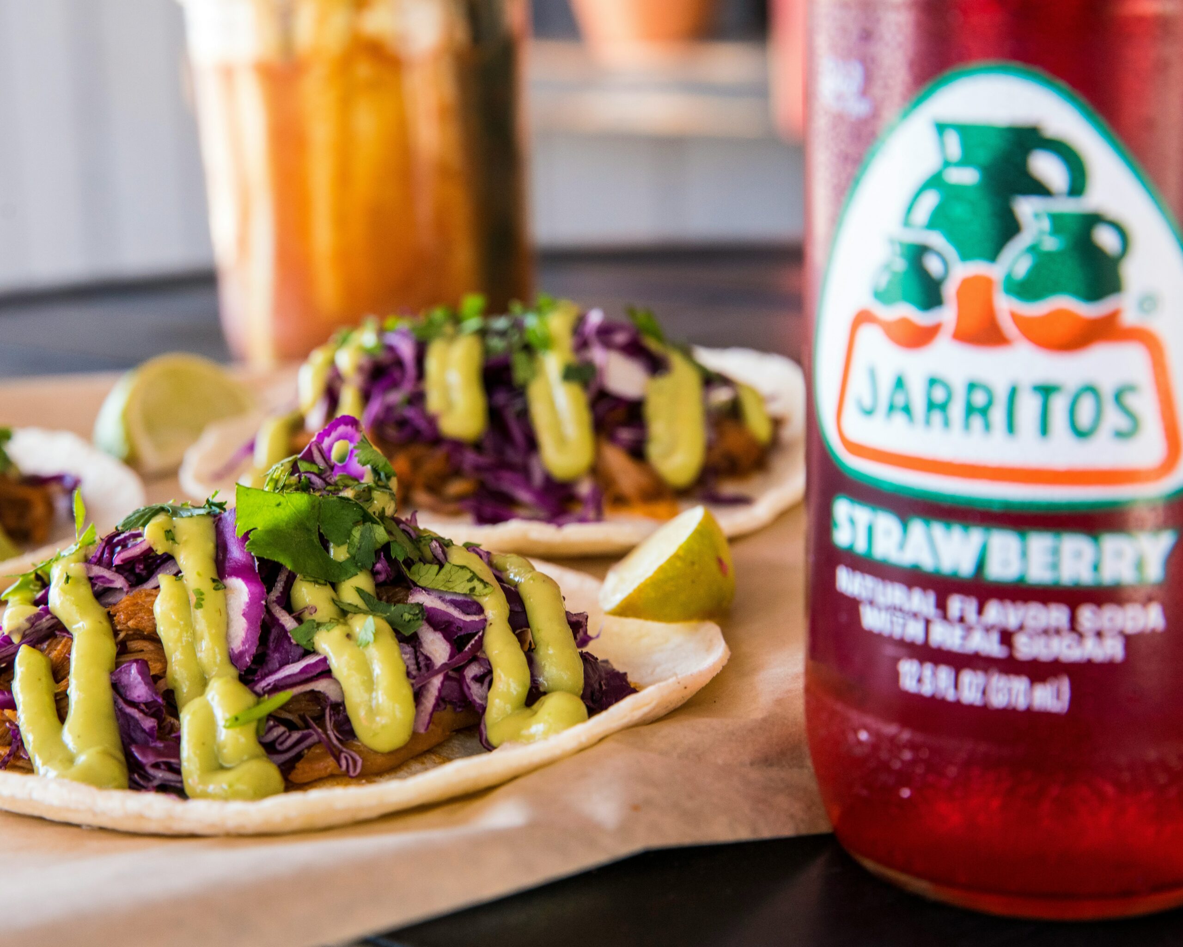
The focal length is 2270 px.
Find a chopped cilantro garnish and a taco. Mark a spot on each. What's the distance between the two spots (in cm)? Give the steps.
Chopped cilantro garnish: at (299, 529), depth ≈ 40.0 cm
Taco: at (541, 425), depth ≈ 55.6 cm
Gap across the image ≈ 4.5 cm
Depth gap = 55.6 - 40.0 = 15.6 cm
Distance = sqrt(gap across the image^2 + depth gap^2) = sqrt(4.5^2 + 15.6^2) = 16.2 cm
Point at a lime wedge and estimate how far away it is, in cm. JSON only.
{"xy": [166, 410], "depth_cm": 60.7}
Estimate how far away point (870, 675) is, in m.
0.34
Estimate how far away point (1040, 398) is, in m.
0.33
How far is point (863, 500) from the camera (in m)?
0.34
